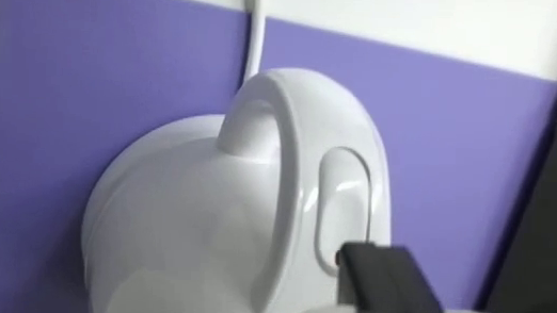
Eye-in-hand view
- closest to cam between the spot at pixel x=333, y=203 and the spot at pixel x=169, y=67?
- The spot at pixel x=333, y=203
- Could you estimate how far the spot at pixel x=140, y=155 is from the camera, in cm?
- Around 37 centimeters
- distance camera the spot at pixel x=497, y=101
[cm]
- Around 42 centimeters
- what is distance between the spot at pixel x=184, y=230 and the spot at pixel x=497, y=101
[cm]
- Around 21 centimeters
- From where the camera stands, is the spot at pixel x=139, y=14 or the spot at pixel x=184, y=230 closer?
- The spot at pixel x=184, y=230
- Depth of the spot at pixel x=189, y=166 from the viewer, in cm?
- Around 32 centimeters
